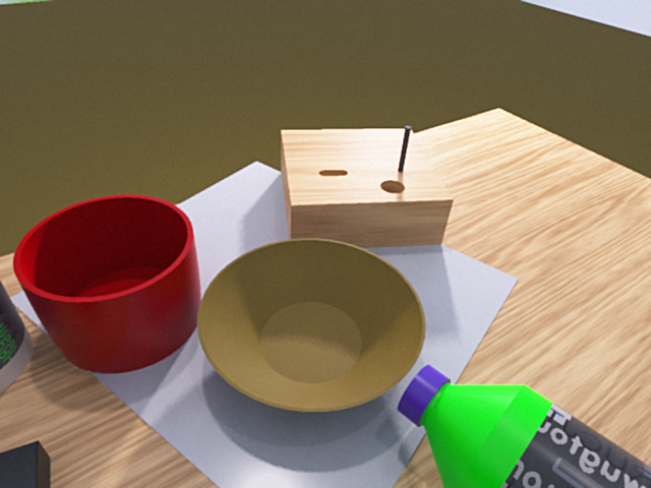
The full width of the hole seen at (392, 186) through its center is 21 millimetres.
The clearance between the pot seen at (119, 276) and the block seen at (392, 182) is 80 millimetres.
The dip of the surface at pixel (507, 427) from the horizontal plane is 16 degrees.
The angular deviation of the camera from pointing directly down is 50 degrees.
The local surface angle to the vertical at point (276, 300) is 52 degrees.
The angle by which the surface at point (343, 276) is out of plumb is 50 degrees.
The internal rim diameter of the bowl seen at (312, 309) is 135 millimetres.
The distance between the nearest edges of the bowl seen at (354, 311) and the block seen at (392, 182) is 29 millimetres.
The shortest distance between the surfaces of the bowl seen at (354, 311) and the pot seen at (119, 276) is 8 millimetres.
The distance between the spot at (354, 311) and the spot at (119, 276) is 176 millimetres.
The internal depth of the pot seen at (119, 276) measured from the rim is 62 millimetres.
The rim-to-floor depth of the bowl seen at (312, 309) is 29 millimetres.
